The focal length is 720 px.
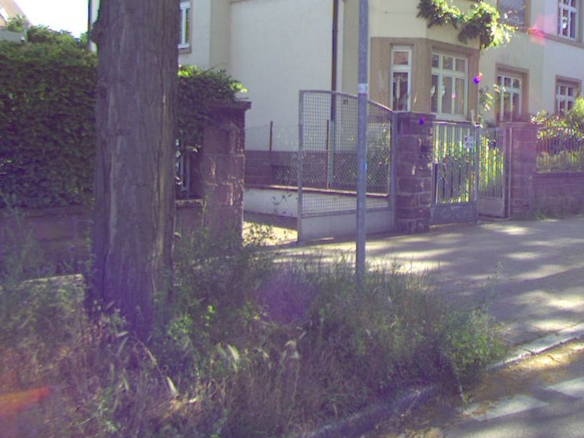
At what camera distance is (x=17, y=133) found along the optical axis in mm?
6848

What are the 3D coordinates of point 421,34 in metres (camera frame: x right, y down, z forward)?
(3.15, -4.28, 17.06)

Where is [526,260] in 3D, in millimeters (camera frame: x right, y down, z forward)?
(2900, 499, 8771)

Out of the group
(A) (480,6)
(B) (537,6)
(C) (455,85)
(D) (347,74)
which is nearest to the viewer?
(D) (347,74)

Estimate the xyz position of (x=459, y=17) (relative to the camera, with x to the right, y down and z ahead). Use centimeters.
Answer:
(424, -487, 1764)

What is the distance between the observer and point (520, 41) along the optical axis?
73.6 feet

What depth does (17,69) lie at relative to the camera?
6.77m

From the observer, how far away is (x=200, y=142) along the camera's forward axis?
834cm

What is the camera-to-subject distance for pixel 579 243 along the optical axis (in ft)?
33.7

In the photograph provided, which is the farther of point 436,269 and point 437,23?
point 437,23

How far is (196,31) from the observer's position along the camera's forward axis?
19969mm

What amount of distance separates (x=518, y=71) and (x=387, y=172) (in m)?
13.9

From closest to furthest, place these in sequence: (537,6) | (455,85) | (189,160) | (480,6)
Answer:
(189,160), (480,6), (455,85), (537,6)

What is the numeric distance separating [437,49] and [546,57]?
7781mm

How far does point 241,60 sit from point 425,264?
12.7m

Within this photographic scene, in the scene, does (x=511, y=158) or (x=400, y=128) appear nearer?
(x=400, y=128)

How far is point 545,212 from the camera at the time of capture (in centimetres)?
1380

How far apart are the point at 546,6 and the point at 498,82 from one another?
4.03m

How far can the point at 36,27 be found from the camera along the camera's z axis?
121ft

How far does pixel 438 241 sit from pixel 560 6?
1744 cm

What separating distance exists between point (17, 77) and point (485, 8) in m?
14.3

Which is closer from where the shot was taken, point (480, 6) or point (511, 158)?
point (511, 158)

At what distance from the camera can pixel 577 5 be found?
2534 centimetres
